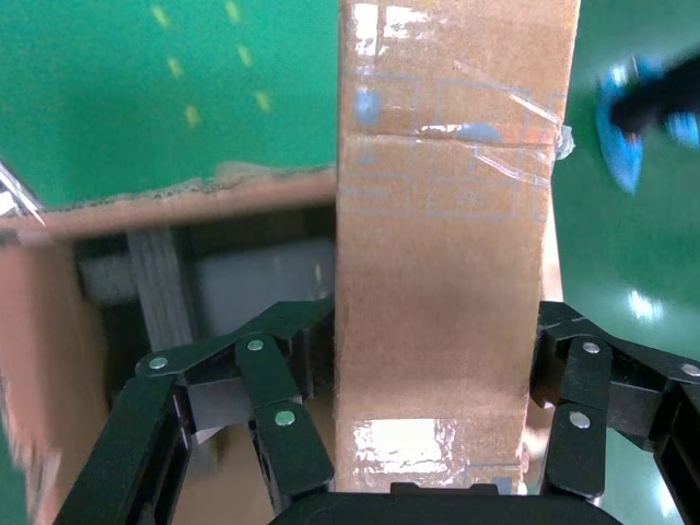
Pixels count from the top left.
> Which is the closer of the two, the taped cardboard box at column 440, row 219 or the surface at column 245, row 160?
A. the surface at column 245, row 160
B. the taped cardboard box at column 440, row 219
B
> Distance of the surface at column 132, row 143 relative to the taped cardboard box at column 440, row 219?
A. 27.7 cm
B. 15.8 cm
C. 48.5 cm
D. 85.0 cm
C
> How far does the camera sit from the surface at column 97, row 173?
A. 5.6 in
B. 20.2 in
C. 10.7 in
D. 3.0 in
B
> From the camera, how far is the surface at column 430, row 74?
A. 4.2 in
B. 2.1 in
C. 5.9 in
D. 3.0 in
A
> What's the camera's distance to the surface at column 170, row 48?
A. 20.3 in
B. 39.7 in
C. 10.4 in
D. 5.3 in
A
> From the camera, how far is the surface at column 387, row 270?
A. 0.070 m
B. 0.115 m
B
